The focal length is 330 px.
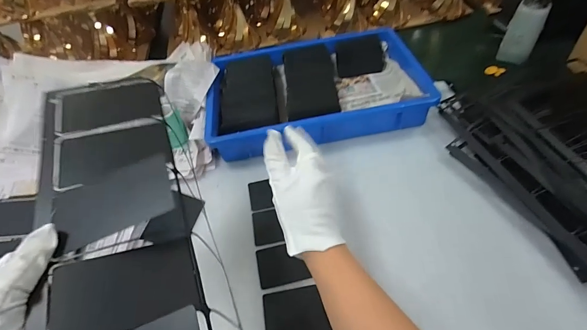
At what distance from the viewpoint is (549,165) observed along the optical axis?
15.76 inches

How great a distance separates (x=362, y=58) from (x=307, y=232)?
44.3 cm

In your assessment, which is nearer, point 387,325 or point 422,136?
point 387,325

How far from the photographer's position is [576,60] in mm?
518

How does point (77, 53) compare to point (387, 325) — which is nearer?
point (387, 325)

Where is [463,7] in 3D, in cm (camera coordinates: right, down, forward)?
(37.9, -35.2, 73.6)

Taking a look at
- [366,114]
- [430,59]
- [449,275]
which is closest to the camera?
[449,275]

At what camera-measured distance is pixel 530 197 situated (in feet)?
1.309

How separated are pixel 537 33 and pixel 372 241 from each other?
488mm

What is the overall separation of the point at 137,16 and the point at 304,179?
728 millimetres

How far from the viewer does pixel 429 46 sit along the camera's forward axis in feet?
2.411

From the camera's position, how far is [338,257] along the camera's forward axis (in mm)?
330

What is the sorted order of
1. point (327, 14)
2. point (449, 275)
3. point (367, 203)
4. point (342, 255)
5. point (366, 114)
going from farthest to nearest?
point (327, 14) → point (366, 114) → point (367, 203) → point (449, 275) → point (342, 255)

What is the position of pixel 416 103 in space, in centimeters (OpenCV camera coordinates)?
(18.8, -9.4, 50.3)

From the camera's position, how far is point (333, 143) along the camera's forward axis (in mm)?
530

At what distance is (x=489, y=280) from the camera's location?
1.197ft

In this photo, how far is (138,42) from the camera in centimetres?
80.0

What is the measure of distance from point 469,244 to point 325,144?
0.244 meters

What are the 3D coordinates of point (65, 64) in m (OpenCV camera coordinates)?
(-0.453, -0.201, 0.656)

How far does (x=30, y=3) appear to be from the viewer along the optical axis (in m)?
0.633

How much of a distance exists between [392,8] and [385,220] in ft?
1.656

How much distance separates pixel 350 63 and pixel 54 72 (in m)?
0.581

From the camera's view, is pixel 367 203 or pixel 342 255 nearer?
pixel 342 255
